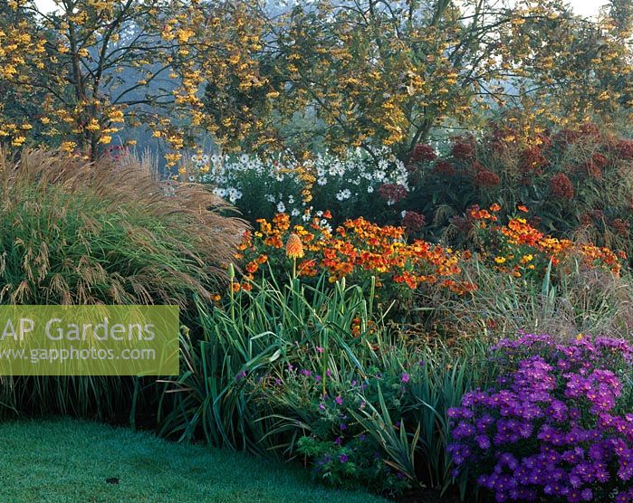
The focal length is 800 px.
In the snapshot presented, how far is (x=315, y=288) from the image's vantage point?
5.36 meters

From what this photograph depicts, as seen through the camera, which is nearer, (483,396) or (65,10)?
(483,396)

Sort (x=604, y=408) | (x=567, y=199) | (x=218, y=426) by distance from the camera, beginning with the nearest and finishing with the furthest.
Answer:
(x=604, y=408), (x=218, y=426), (x=567, y=199)

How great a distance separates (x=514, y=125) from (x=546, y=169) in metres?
0.77

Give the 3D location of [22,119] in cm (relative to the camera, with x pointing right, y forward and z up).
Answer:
(-372, 1012, 166)

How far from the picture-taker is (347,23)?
369 inches

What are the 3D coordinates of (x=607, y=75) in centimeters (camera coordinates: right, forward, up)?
(344, 941, 209)

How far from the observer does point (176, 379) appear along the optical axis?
4.61m

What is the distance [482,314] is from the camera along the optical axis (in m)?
4.94

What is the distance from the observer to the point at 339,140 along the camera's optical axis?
28.6ft

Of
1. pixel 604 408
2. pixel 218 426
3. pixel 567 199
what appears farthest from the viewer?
pixel 567 199

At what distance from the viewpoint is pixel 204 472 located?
12.7ft

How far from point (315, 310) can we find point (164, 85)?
70.7 ft

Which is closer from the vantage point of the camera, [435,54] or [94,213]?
[94,213]

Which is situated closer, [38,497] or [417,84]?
[38,497]

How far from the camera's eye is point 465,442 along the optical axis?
3.49 m

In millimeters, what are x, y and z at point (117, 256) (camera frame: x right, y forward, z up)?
(-1200, 4830, -30)

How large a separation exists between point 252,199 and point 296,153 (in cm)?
136

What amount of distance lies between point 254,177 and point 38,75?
274cm

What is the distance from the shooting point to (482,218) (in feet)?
22.9

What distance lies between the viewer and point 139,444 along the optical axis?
4204 mm

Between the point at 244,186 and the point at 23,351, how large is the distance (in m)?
4.37

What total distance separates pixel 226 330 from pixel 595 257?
3.32 metres
